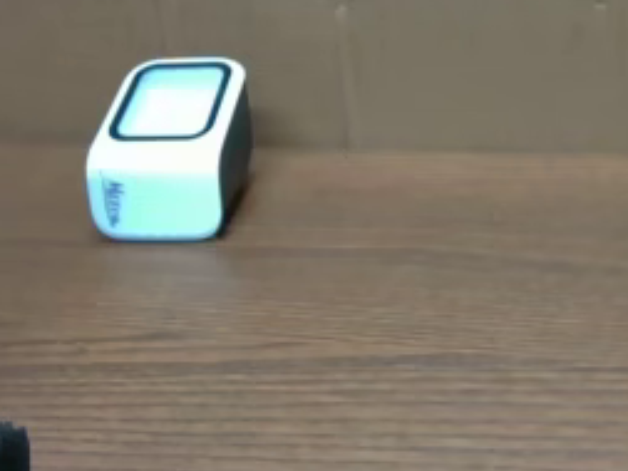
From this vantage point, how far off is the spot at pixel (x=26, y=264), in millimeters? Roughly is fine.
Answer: 541 millimetres
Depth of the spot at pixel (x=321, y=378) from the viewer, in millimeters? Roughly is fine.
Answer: 404 millimetres
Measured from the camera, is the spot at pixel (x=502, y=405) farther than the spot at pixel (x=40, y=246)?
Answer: No
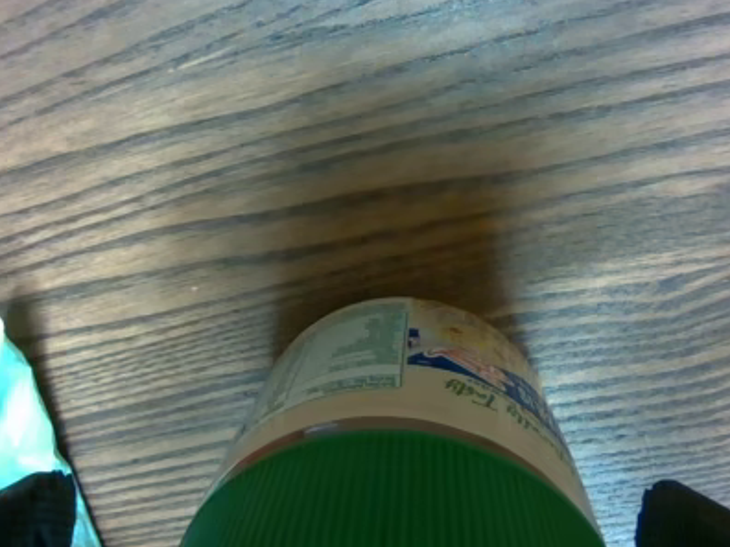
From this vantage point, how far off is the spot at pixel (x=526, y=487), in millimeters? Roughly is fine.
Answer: 79 millimetres
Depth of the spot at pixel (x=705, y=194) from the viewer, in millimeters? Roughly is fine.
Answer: 128 millimetres
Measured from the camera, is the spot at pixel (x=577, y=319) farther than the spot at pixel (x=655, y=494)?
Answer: Yes
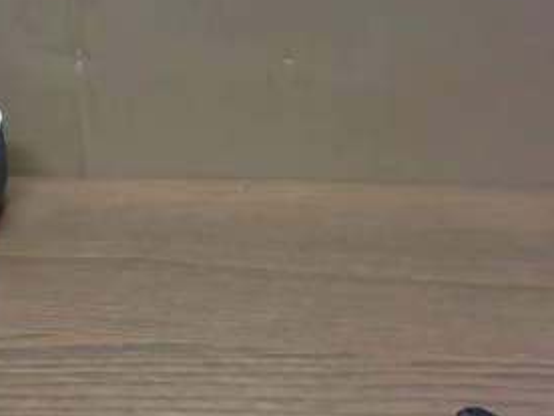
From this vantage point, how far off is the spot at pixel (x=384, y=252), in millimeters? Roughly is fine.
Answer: 519 millimetres
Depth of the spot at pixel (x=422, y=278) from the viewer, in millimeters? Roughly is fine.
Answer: 490 millimetres
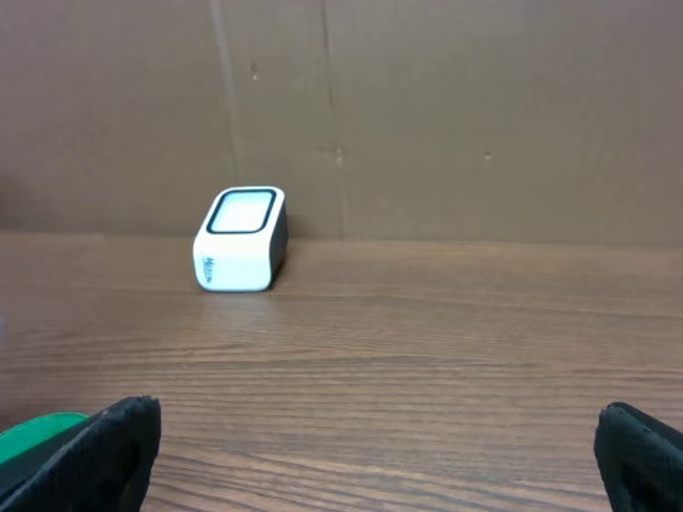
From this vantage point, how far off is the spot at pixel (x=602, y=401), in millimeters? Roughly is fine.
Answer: 331 millimetres
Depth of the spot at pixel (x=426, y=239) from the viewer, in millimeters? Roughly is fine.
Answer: 622 millimetres
